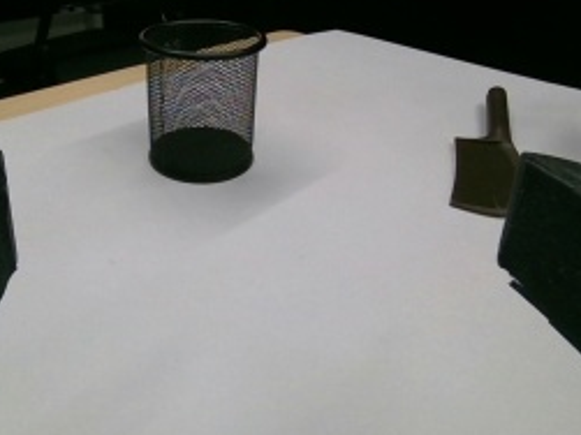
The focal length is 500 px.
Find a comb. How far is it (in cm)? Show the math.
Pixel: (484, 156)
Edges: (454, 148), (516, 153)
Size in the image = √((516 - 454)² + (153 - 148)²) = 62 px
Real size ≈ 4.8 cm
Depth = focal length · real size / size in the image = 500 · 4.8 / 62 = 38.7 cm
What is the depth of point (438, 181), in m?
0.39
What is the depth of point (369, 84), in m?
0.56
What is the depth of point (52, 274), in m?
0.28
